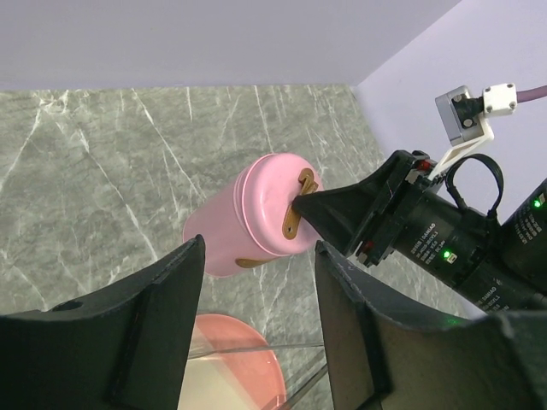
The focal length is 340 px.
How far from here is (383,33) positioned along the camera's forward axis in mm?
685

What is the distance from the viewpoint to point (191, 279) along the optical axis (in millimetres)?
127

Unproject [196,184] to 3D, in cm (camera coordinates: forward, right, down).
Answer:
(48.5, -11.0, -3.2)

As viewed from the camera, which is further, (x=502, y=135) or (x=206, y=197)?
(x=502, y=135)

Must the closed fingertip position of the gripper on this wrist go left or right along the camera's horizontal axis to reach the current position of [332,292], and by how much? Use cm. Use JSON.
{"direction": "right", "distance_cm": 2.5}

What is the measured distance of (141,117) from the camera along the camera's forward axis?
47.1 cm

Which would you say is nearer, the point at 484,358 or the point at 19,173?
the point at 484,358

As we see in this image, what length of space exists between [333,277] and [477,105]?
0.665ft

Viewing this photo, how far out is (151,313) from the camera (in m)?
0.086

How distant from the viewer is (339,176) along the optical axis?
696 millimetres

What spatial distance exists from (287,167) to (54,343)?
308mm

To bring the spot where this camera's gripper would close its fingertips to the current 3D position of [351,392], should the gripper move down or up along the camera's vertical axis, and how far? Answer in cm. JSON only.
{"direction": "down", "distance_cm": 2.8}

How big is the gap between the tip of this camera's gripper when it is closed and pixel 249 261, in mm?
225

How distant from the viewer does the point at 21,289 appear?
324 millimetres

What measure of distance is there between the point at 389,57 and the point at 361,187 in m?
0.674

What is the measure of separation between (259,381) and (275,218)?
232mm

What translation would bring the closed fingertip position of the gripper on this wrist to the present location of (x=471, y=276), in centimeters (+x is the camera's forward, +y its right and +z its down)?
(9.1, 15.0, 3.2)

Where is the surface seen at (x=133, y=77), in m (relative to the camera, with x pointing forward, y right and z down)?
(0.463, -0.193, -0.181)

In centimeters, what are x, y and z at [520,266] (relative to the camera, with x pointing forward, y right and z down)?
(21.6, 16.2, 3.8)

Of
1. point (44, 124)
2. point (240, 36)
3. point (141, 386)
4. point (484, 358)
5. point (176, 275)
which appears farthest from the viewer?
point (240, 36)

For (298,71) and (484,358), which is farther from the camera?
(298,71)

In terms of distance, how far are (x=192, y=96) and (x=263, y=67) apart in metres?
0.148

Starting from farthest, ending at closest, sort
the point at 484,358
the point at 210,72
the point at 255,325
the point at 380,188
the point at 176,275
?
1. the point at 210,72
2. the point at 255,325
3. the point at 380,188
4. the point at 176,275
5. the point at 484,358

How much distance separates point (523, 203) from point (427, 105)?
0.656 meters

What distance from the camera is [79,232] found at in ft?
1.220

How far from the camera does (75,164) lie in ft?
1.297

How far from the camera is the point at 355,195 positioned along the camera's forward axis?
0.934ft
